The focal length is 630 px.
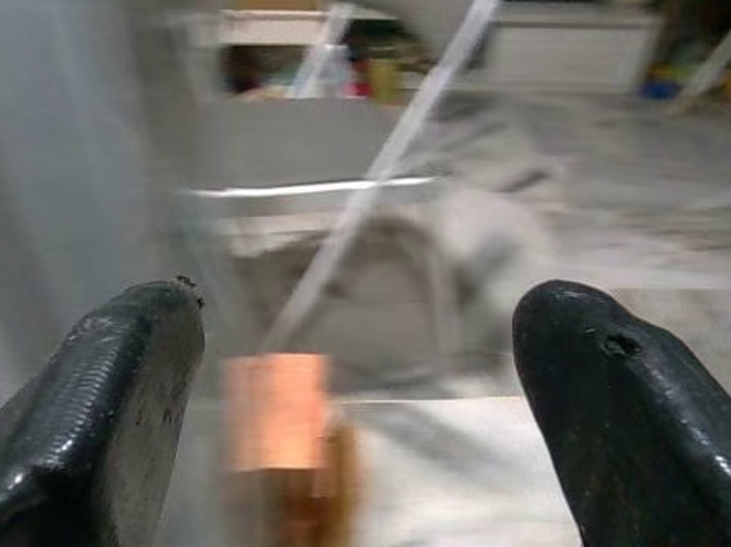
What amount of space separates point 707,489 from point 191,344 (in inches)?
2.75

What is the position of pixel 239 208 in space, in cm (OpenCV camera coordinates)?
(-18.5, -9.5, 89.8)

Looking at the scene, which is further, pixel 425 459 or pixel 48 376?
pixel 425 459

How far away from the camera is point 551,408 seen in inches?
3.57

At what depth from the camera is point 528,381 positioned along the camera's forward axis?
0.329 feet

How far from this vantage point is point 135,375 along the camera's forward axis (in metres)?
0.069

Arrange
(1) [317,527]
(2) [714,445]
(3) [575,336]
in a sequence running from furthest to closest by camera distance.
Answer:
(1) [317,527]
(3) [575,336]
(2) [714,445]

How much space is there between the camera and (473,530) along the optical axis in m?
0.933

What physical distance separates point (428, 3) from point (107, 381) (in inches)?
38.60

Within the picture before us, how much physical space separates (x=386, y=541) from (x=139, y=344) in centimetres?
92.3

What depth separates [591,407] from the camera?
7.9 centimetres

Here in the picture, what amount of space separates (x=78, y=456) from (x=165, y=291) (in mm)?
32

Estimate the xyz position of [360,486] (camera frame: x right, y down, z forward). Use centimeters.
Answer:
(-1.0, 33.4, 97.1)

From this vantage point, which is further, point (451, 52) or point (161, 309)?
point (451, 52)

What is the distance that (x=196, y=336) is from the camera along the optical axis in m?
0.101

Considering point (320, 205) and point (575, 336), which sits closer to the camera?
point (575, 336)

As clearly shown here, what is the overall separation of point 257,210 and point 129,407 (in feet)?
2.800

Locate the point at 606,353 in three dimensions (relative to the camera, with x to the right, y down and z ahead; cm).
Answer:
(2.9, 1.0, 7.7)

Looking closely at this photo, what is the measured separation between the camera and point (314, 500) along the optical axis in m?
0.820

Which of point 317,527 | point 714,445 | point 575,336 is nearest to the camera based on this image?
point 714,445

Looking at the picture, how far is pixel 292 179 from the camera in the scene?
3.034 ft

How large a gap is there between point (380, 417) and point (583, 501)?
102.2cm

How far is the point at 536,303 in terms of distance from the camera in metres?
0.098
